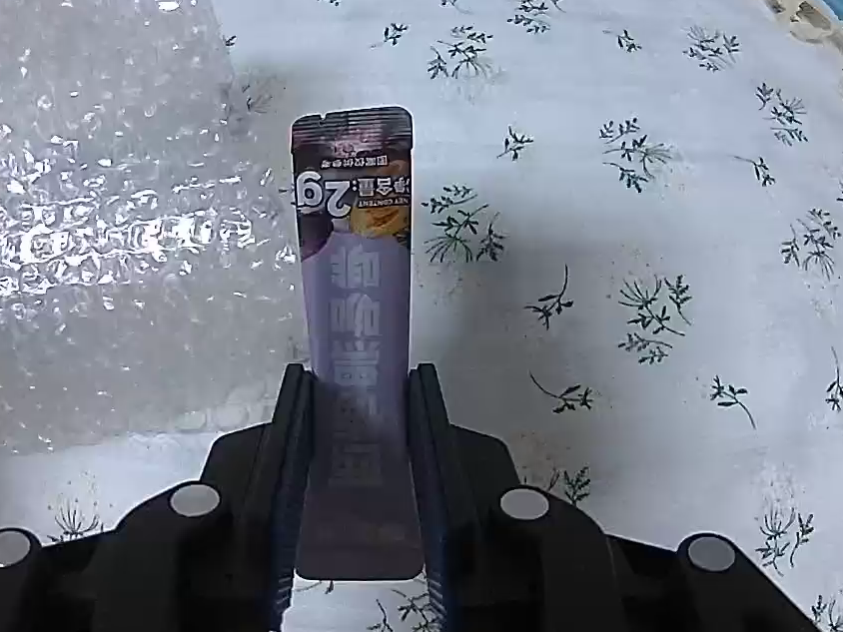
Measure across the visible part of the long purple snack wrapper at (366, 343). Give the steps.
Actual size ~ 2.0 cm
Edges: (309, 345), (409, 343)
Size in pixels = sqrt((409 - 309)**2 + (345 - 343)**2) = 100 px
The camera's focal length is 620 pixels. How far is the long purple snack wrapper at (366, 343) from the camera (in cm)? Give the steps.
Distance = focal length * actual size / size in pixels = 620 * 2.0 / 100 = 12.4 cm
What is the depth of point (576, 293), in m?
0.265
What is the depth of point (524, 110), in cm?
31.4
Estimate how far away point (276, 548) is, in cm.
7.2
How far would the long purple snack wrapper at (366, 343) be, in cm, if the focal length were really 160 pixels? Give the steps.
Distance = focal length * actual size / size in pixels = 160 * 2.0 / 100 = 3.2 cm
